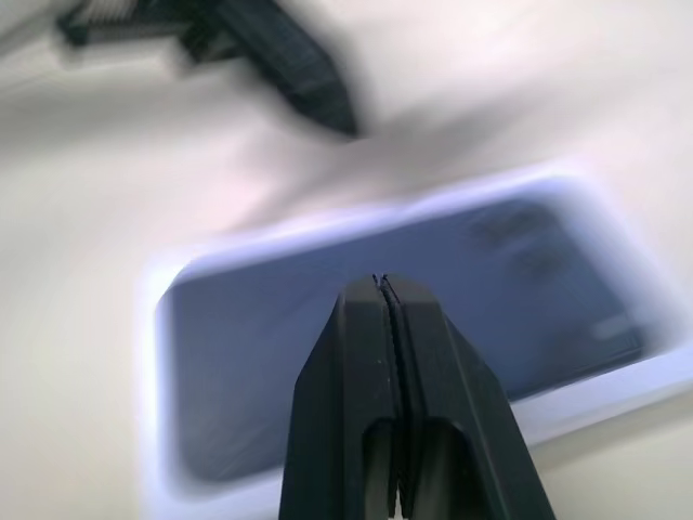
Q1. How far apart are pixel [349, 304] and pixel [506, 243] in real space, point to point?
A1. My estimate is 11.2 centimeters.

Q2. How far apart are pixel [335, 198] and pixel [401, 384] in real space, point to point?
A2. My estimate is 14.7 centimeters.

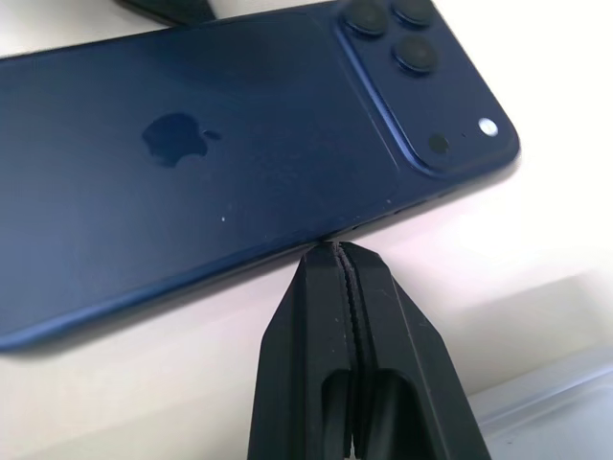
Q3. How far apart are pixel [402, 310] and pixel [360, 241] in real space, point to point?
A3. My estimate is 3.9 centimeters.

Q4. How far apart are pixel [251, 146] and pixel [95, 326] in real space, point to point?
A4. My estimate is 5.6 centimeters.

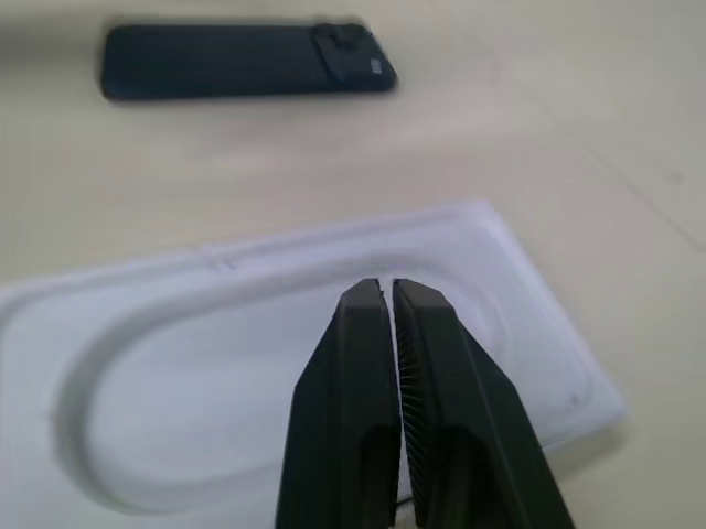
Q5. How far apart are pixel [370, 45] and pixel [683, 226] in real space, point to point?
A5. My estimate is 19.4 centimeters.

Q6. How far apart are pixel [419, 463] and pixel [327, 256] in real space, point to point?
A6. My estimate is 9.4 centimeters.

